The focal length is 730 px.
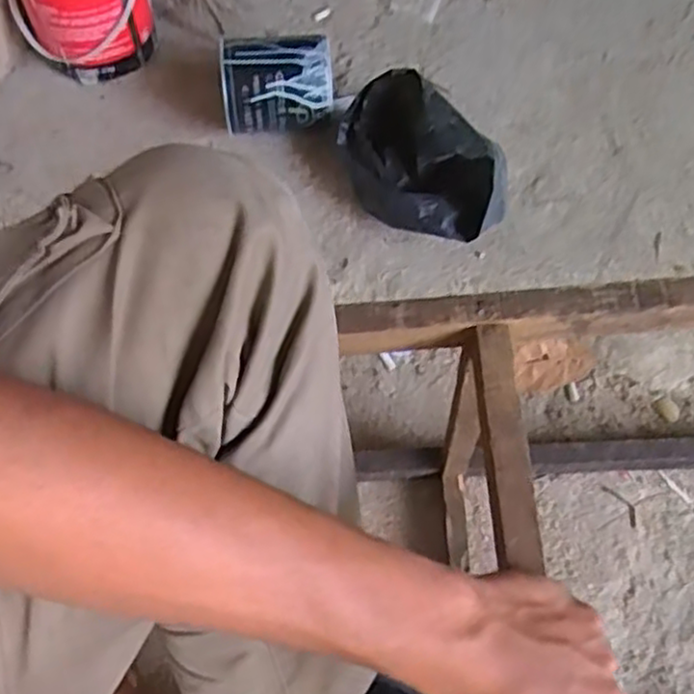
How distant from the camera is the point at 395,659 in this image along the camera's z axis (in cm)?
31.3

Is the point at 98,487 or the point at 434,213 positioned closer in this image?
the point at 98,487

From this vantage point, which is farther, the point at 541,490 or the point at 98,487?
the point at 541,490

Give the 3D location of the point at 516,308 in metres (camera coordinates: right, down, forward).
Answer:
(0.105, -0.024, 0.455)

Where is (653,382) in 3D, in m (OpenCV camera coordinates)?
(0.335, 0.038, 0.802)

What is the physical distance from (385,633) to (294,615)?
0.043m

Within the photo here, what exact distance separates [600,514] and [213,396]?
55.1cm

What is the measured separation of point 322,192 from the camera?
890 mm

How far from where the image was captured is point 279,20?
104.8 centimetres

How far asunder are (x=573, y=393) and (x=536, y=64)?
1.608 ft

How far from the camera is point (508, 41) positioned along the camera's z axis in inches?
40.76

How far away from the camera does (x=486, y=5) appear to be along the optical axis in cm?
107.2

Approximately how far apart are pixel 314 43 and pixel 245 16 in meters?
0.225

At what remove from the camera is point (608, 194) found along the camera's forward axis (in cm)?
89.8

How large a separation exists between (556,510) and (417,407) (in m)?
0.179

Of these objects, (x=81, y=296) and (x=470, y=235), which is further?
(x=470, y=235)

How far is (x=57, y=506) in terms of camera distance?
24.2 cm

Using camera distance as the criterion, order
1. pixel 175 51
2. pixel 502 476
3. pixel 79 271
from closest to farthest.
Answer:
pixel 79 271 → pixel 502 476 → pixel 175 51

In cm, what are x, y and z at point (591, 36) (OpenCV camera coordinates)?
(34.6, -44.1, 104.0)

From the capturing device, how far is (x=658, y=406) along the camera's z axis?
0.801m

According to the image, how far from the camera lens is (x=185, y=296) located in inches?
12.10

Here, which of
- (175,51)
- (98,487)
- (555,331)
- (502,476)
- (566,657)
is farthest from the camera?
(175,51)

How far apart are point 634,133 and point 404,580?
2.682ft
